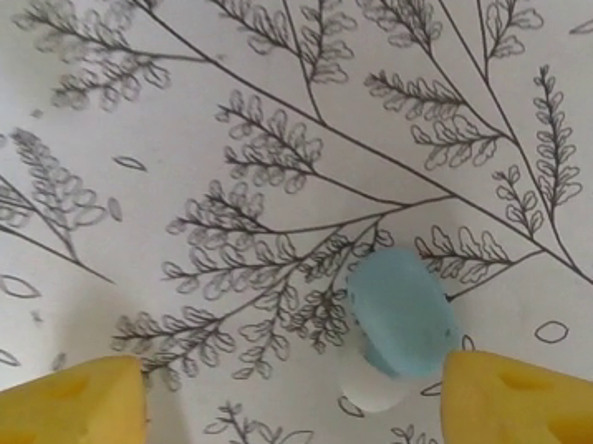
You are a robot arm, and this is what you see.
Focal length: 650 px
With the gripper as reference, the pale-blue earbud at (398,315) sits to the right.
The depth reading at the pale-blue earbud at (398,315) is 111 millimetres.
